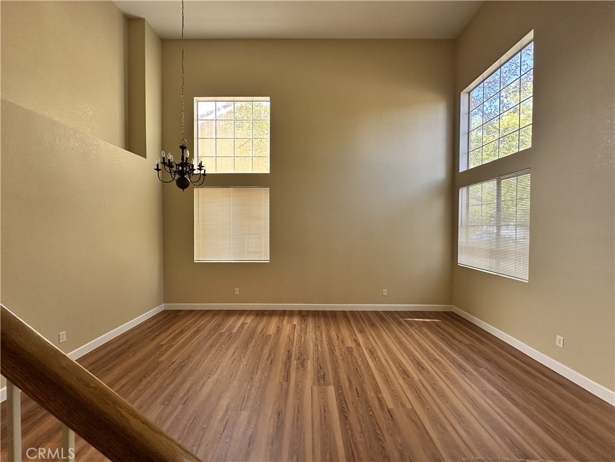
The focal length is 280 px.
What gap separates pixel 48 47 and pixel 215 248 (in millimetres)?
3264

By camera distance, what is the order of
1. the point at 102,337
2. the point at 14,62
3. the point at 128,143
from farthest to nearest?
1. the point at 128,143
2. the point at 102,337
3. the point at 14,62

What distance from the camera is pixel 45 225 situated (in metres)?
2.79

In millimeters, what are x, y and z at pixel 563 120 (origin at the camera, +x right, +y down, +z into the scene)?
(2640, -1139, 2873)

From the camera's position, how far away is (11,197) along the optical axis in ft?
8.05

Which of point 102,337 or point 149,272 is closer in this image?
point 102,337

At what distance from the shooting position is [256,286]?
5.02 meters

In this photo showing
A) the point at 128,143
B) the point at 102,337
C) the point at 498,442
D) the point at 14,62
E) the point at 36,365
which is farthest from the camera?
the point at 128,143

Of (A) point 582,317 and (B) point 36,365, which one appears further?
(A) point 582,317

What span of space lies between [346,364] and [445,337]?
1.65m

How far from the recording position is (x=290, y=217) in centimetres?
500

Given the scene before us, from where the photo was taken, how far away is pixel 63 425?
449mm

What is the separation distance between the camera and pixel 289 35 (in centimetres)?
483

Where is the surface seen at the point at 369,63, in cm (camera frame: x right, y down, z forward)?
(111, -298, 495)

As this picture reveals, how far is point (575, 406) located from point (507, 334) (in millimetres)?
1344

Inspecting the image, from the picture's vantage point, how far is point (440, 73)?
493 centimetres

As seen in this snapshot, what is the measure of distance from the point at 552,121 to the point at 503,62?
147 cm

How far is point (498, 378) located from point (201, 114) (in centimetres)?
576

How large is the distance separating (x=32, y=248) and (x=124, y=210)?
56.6 inches

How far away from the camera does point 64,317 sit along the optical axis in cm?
299

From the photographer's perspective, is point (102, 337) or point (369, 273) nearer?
point (102, 337)

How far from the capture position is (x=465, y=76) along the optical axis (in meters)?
4.64

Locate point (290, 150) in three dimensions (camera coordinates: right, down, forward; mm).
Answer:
(-296, -1448, 4984)
